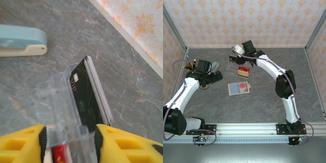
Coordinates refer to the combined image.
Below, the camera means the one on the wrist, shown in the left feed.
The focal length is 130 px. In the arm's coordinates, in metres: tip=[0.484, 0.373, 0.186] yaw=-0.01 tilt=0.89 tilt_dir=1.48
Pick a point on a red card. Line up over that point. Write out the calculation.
Red card: at (60, 154)
Going straight down, the gripper lands at: (61, 137)
Offset right in the image ≈ -0.003 m
Offset up in the image ≈ -0.024 m
Image right, in the arm's axes = (cos(yaw), sin(yaw)) = (cos(-0.01), sin(-0.01)) = (1.000, -0.010)
Image up, in the arm's axes = (-sin(yaw), cos(yaw)) = (0.010, 1.000)
Move = offset right · image right + offset up · image up = -0.003 · (1.000, -0.010) + (-0.024) · (0.010, 1.000) = (-0.003, -0.024) m
Goal = tip + move = (0.484, 0.373) + (-0.003, -0.024) = (0.481, 0.349) m
Length of the move = √((-0.003)² + (-0.024)²) = 0.024 m
Lined up already (within 0.02 m)? 0.024 ≥ 0.02, so no
